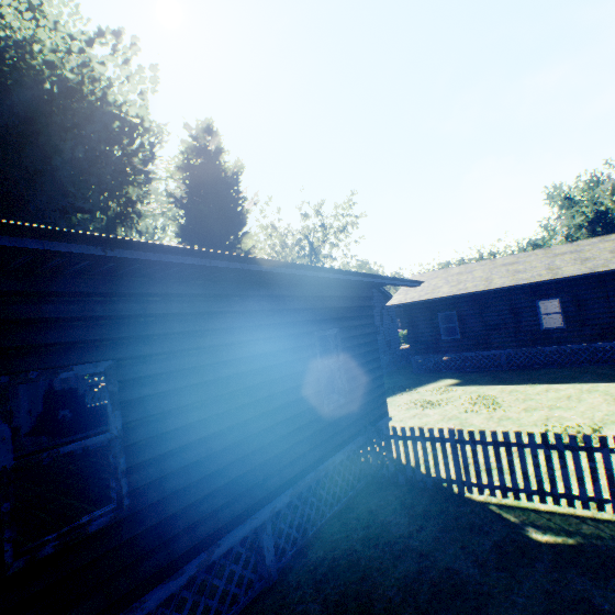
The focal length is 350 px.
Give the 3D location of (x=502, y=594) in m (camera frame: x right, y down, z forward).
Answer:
(2.43, 3.59, 4.48)

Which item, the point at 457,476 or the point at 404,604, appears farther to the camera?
the point at 457,476

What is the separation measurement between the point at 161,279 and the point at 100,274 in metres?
0.78

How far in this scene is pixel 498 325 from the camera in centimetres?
1981

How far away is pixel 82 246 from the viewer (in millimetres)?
2506

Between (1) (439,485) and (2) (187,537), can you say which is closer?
(2) (187,537)

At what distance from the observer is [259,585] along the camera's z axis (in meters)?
5.05

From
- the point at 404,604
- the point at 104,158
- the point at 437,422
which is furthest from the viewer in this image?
the point at 104,158

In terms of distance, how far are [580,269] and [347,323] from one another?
15262mm

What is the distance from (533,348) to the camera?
1883 centimetres

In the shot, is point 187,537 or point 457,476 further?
point 457,476

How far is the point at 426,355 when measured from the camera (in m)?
22.0

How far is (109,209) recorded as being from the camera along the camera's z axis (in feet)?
59.1

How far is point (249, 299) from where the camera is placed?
18.6 ft

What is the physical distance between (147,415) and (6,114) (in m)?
17.1

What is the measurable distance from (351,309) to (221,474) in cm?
504

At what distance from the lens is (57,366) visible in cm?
332

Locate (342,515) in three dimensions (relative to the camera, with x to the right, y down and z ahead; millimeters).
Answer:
(654, 3985, 6791)

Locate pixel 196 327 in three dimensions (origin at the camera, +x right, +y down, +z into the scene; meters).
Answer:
(-1.51, 0.27, 4.72)

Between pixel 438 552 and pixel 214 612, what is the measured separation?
332cm

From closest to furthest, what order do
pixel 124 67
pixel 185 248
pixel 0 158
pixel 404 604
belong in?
pixel 185 248
pixel 404 604
pixel 0 158
pixel 124 67

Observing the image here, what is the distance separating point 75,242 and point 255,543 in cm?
492

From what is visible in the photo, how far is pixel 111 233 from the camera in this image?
2058 centimetres
